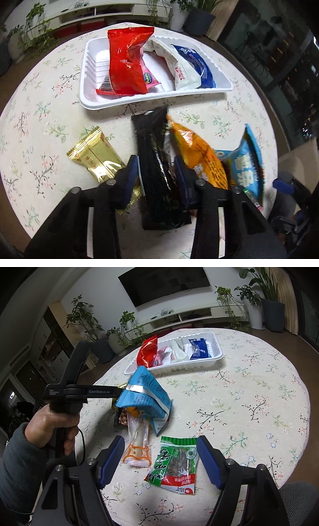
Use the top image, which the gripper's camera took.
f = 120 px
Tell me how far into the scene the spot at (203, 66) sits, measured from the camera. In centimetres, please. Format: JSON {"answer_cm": 21.3}
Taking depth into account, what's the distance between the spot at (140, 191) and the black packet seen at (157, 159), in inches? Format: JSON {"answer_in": 1.5}
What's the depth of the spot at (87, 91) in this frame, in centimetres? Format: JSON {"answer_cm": 13.9}
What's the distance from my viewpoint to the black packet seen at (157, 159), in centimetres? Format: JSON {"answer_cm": 11.1}
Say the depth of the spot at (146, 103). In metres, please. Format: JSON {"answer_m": 0.180}
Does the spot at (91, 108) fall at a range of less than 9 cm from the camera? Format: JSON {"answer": false}
